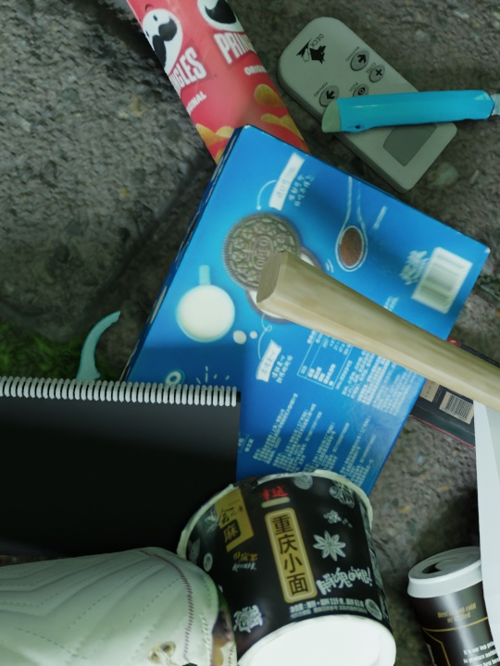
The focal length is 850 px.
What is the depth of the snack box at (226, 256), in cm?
60.0
